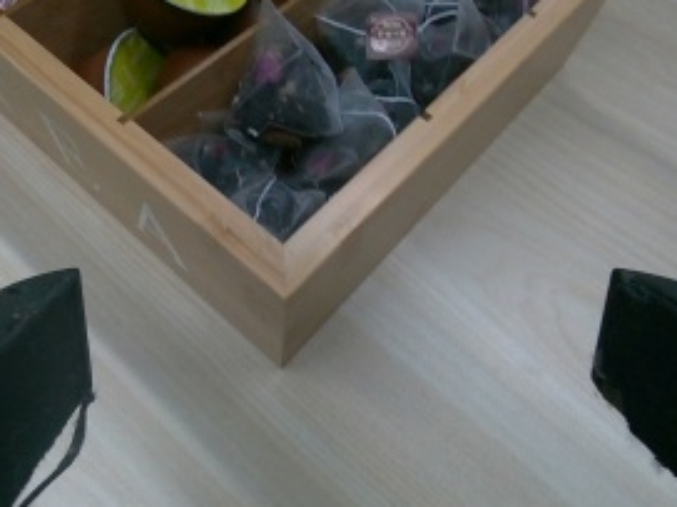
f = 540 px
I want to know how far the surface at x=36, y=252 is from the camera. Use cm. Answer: 22.0 cm
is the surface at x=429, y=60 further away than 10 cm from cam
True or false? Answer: true
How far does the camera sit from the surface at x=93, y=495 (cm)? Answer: 18.3 cm
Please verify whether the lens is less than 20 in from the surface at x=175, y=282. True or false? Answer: true
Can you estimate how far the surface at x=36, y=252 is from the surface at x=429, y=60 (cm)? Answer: 18.0 cm
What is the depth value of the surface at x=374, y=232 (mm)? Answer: 186 mm
